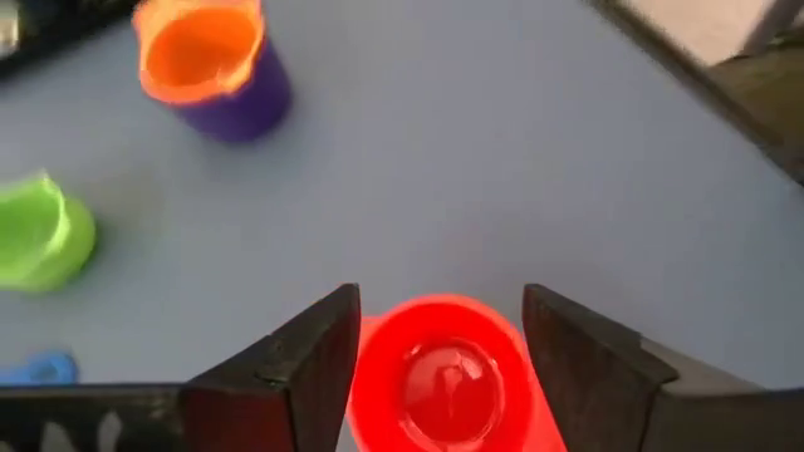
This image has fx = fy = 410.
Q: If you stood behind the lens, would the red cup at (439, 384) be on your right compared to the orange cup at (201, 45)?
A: yes
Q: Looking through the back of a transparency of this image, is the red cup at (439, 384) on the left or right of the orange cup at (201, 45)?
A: left
